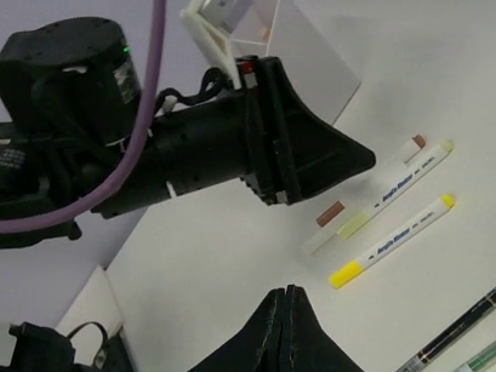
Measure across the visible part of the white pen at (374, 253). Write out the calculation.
True size ≈ 12.1 cm
Opposite edges: (332, 284), (453, 198)
Size in the image = √((453 - 332)² + (284 - 198)²) = 148 px
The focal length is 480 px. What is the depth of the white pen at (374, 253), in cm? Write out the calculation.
Depth = focal length × true size / size in the image = 480 × 12.1 / 148 = 39.2 cm
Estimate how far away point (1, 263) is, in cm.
72.5
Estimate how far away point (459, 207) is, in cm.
36.2
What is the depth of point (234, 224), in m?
0.57
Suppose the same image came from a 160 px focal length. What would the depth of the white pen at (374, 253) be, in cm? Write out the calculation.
Depth = focal length × true size / size in the image = 160 × 12.1 / 148 = 13.1 cm
